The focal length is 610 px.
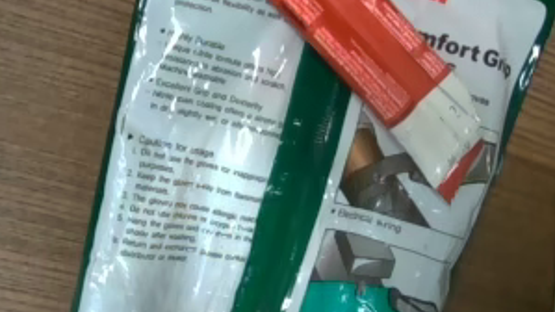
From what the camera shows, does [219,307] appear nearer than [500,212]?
Yes

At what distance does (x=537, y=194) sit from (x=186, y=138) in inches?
5.29

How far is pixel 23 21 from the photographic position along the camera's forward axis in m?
0.186

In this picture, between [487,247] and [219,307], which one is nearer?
[219,307]

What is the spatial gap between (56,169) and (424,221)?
123 millimetres

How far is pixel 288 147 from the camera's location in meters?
0.195

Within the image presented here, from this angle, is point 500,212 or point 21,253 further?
point 500,212

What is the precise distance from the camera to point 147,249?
0.188 metres

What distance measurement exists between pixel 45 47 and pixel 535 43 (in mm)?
163

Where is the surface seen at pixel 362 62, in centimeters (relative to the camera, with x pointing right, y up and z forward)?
(2.5, 2.8, 18.2)

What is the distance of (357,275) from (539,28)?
0.105 m

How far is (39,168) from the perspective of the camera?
0.193m

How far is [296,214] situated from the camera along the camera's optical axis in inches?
7.84

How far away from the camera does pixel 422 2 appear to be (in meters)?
0.193

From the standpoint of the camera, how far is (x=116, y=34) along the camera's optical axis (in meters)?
0.192

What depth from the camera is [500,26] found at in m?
0.202

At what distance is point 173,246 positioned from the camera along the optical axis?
0.191 meters

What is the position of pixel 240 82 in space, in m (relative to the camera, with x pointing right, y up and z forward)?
(-0.012, 0.023, 0.188)

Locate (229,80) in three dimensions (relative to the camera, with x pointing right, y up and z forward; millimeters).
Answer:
(-15, 23, 188)

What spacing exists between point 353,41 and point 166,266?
91 mm

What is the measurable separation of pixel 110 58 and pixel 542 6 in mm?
147
